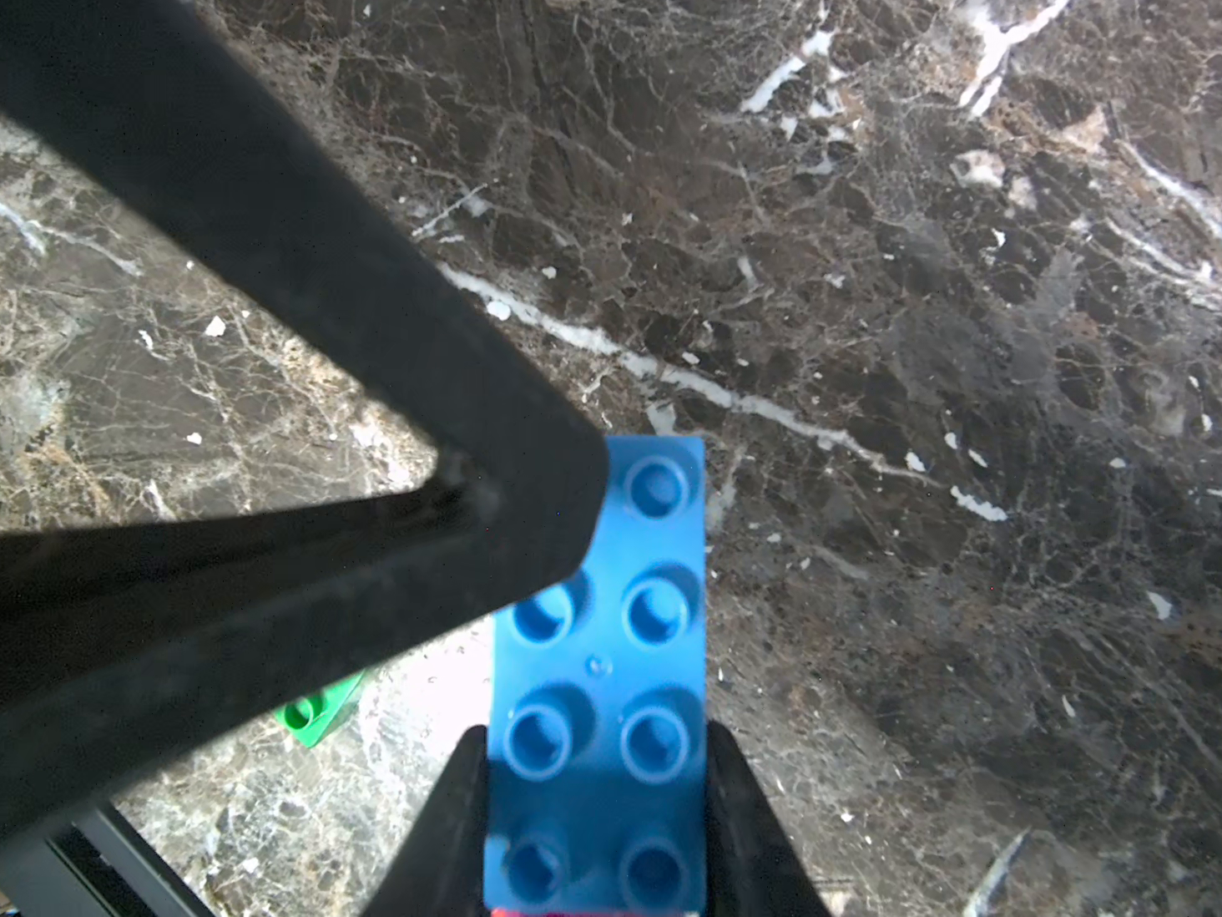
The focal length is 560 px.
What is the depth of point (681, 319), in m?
0.187
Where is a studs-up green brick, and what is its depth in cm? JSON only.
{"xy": [314, 723], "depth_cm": 16.0}
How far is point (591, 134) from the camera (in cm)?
19.5
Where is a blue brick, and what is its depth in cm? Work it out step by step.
Pixel: (598, 713)
Edge pixels: (494, 674), (704, 675)
Size in the image = √((704 − 494)² + (675 − 674)²) = 210 px
Actual size ≈ 3.0 cm
Depth = focal length × actual size / size in the image = 560 × 3.0 / 210 = 8.0 cm
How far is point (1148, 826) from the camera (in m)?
0.164
